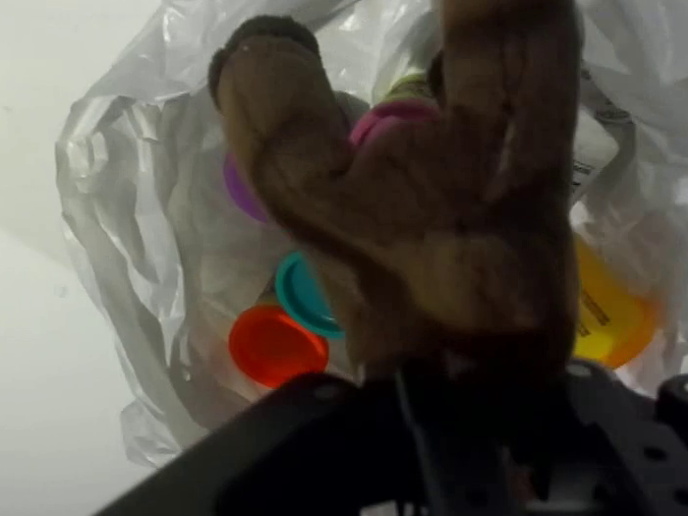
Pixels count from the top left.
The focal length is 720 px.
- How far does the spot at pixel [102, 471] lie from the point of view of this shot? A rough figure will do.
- about 22 in
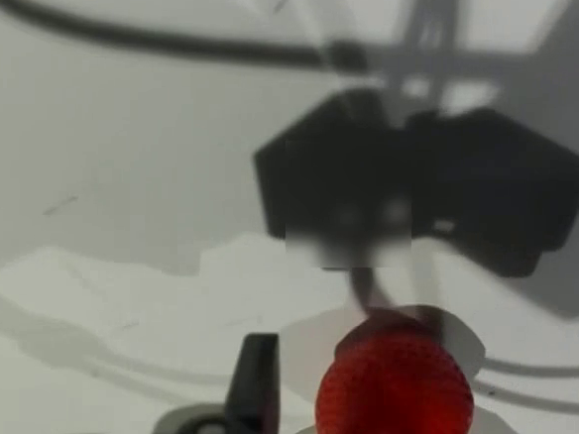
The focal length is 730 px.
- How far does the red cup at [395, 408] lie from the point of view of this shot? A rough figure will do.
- about 7 in
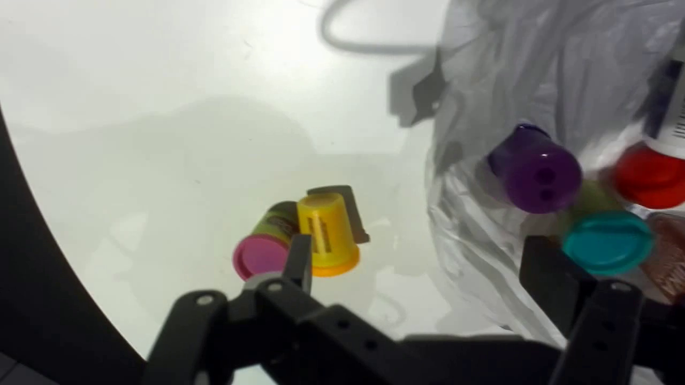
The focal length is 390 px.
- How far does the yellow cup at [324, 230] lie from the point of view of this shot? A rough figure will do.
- about 12 in
